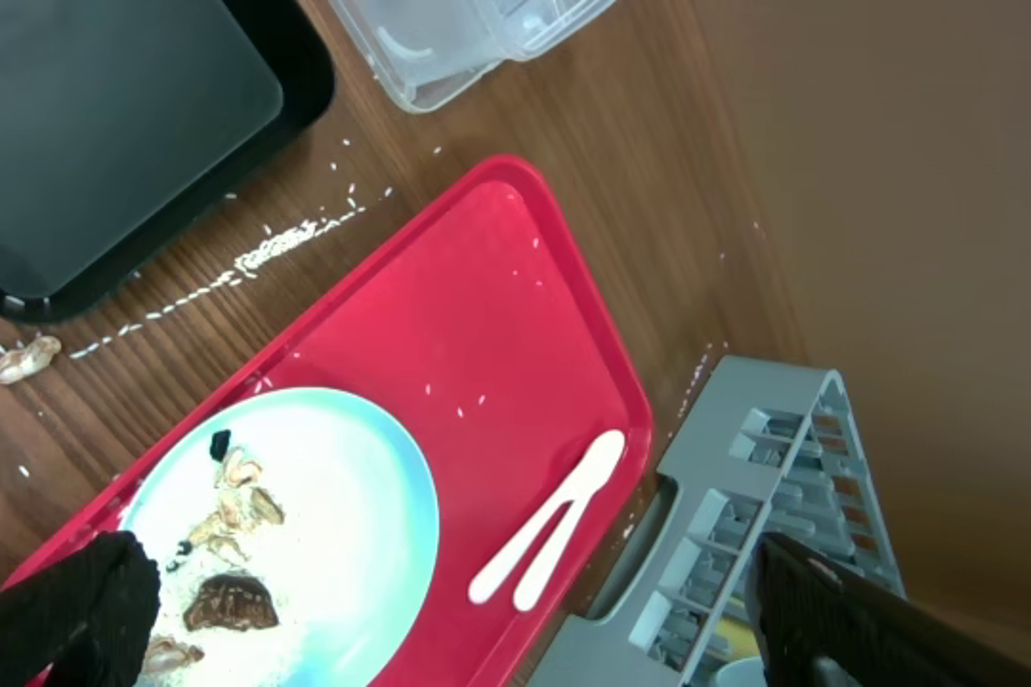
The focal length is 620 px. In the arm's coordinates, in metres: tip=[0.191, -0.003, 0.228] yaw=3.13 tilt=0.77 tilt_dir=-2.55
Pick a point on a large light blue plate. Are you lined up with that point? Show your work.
Large light blue plate: at (333, 449)
Going straight down, the gripper lands at: (120, 393)
Gap right in the image: about 0.105 m
Gap up in the image: about -0.038 m
Image right, in the arm's axes = (cos(yaw), sin(yaw)) = (cos(3.13), sin(3.13)) = (-1.000, 0.012)
Image up, in the arm's axes = (-sin(yaw), cos(yaw)) = (-0.012, -1.000)
Move = gap right * image right + gap up * image up = 0.105 * (-1.000, 0.012) + (-0.038) * (-0.012, -1.000) = (-0.105, 0.039) m
Target = tip + move = (0.191, -0.003) + (-0.105, 0.039) = (0.086, 0.036) m
Distance to move = sqrt((-0.105)^2 + 0.039^2) = 0.112 m
Lined up (within 0.02 m)? 0.112 >= 0.02, so no
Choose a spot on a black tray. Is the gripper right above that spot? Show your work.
Black tray: at (279, 29)
Going straight down, the gripper lands at: (120, 393)
Gap right in the image: about 0.067 m
Gap up in the image: about 0.176 m
Image right, in the arm's axes = (cos(yaw), sin(yaw)) = (cos(3.13), sin(3.13)) = (-1.000, 0.012)
Image up, in the arm's axes = (-sin(yaw), cos(yaw)) = (-0.012, -1.000)
Move = gap right * image right + gap up * image up = 0.067 * (-1.000, 0.012) + 0.176 * (-0.012, -1.000) = (-0.069, -0.175) m
Target = tip + move = (0.191, -0.003) + (-0.069, -0.175) = (0.122, -0.178) m
Distance to move = sqrt((-0.069)^2 + (-0.175)^2) = 0.188 m
Lined up (within 0.02 m)? 0.188 >= 0.02, so no
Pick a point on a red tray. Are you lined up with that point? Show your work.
Red tray: at (461, 331)
Going straight down, the gripper lands at: (120, 393)
Gap right in the image: about 0.202 m
Gap up in the image: about 0.027 m
Image right, in the arm's axes = (cos(yaw), sin(yaw)) = (cos(3.13), sin(3.13)) = (-1.000, 0.012)
Image up, in the arm's axes = (-sin(yaw), cos(yaw)) = (-0.012, -1.000)
Move = gap right * image right + gap up * image up = 0.202 * (-1.000, 0.012) + 0.027 * (-0.012, -1.000) = (-0.202, -0.025) m
Target = tip + move = (0.191, -0.003) + (-0.202, -0.025) = (-0.011, -0.028) m
Distance to move = sqrt((-0.202)^2 + (-0.025)^2) = 0.204 m
Lined up (within 0.02 m)? 0.204 >= 0.02, so no
